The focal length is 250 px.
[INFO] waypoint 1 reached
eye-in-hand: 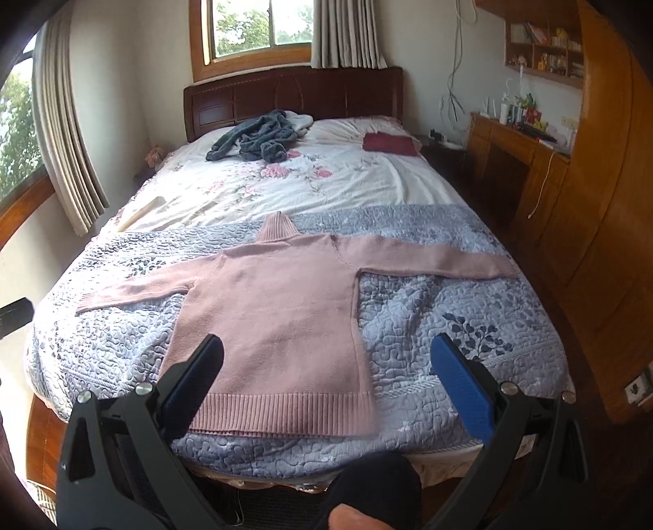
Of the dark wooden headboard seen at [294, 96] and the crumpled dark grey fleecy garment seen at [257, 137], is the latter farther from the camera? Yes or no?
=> no
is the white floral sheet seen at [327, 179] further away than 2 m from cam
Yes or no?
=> no
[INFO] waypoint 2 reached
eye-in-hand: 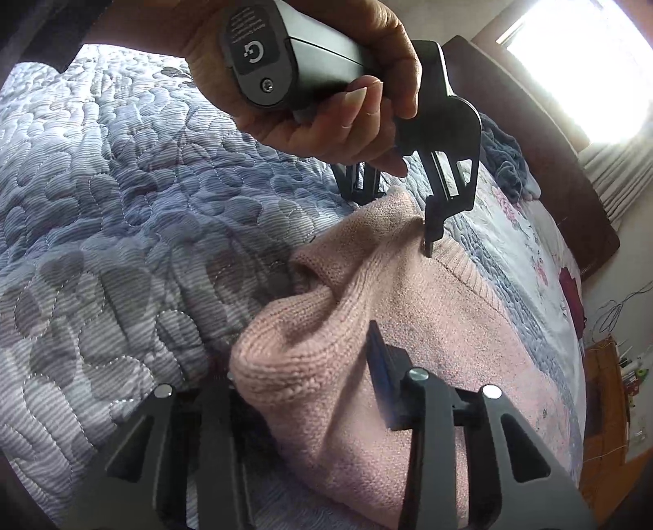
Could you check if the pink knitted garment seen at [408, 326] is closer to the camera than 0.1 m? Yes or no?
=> no
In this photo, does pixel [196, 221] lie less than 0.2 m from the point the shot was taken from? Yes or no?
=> yes
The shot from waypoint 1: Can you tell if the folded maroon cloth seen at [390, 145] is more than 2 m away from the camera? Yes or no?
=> no
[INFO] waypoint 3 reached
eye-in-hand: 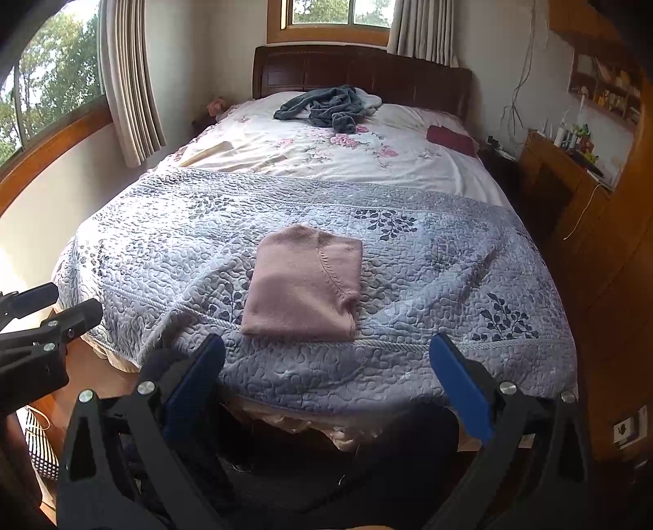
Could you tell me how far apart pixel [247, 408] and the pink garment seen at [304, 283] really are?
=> approximately 0.297 m
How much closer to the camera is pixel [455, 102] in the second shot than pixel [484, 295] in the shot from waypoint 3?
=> 0.423 m
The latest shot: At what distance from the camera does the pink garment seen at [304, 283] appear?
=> approximately 0.485 m
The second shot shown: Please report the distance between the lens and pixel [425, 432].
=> approximately 0.050 m
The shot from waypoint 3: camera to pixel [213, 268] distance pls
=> approximately 0.537 m
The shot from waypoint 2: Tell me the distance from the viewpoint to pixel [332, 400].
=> approximately 0.084 m
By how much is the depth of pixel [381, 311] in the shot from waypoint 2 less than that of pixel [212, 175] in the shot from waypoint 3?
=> 0.771 m
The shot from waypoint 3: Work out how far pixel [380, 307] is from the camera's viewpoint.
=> approximately 0.520 m
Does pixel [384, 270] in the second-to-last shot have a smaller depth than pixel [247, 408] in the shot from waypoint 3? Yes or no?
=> yes
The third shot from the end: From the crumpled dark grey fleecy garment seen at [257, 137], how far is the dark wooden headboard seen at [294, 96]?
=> approximately 0.614 m
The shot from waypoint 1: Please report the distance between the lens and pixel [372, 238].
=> approximately 0.698 m
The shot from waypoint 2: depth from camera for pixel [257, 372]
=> approximately 0.068 m
